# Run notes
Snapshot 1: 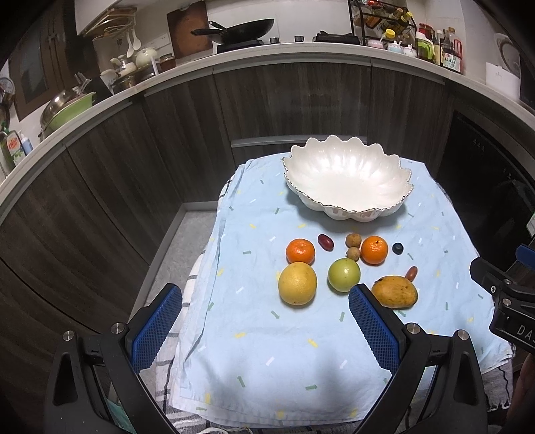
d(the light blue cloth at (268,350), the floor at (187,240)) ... 36.5 inches.
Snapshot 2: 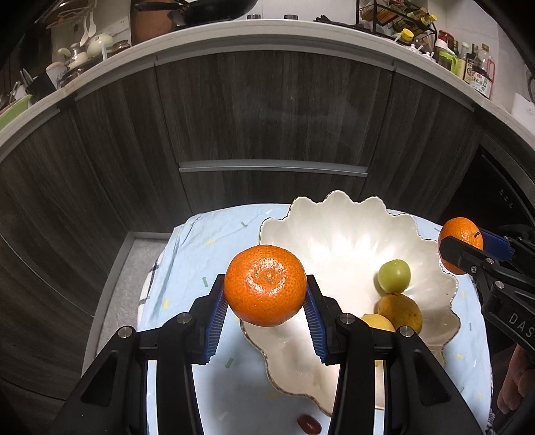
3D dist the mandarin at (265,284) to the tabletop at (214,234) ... 9.4 inches.
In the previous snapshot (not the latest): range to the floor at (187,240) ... 41.7 inches.
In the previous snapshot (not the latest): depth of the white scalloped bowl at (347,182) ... 17.7 inches.
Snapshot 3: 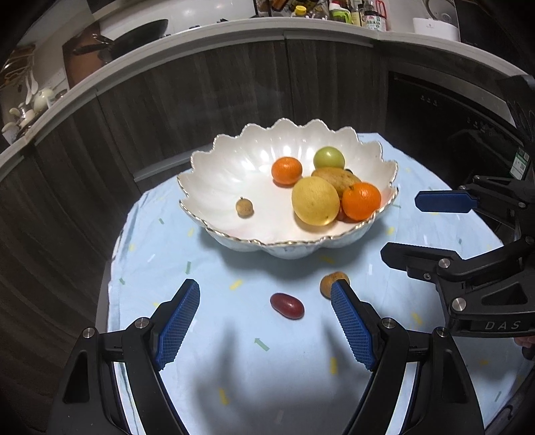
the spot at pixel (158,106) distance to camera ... 18.3 inches.
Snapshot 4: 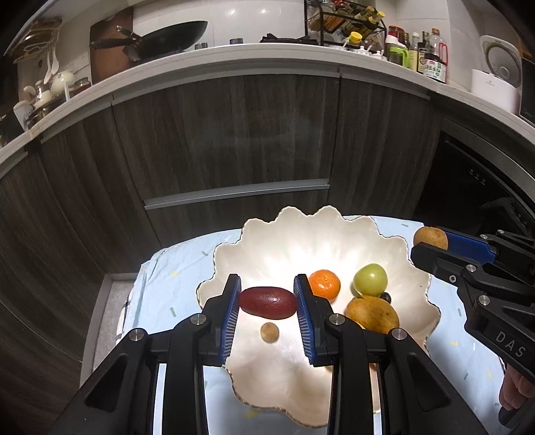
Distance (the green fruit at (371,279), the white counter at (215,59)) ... 19.8 inches.
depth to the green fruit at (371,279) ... 9.2 inches.
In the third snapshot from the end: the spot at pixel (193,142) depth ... 20.3 inches.
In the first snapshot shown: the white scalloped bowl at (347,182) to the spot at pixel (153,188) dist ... 33.3 inches.
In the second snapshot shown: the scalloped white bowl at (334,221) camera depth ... 11.4 inches.
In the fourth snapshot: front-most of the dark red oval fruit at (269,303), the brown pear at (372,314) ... The dark red oval fruit.
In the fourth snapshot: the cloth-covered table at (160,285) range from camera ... 11.0 inches.
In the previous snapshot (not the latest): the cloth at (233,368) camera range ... 5.8 inches.
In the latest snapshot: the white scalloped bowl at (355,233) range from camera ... 11.8 inches.
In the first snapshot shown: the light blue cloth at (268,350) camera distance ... 9.3 inches.
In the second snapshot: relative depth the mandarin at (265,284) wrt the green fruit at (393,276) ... -5.0 inches.
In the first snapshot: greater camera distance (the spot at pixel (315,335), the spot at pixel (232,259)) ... The spot at pixel (232,259).
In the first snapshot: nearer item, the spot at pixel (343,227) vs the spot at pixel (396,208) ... The spot at pixel (396,208).
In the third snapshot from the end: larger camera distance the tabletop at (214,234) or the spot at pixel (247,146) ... The spot at pixel (247,146).
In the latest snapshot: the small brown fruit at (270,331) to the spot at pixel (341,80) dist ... 22.1 inches.
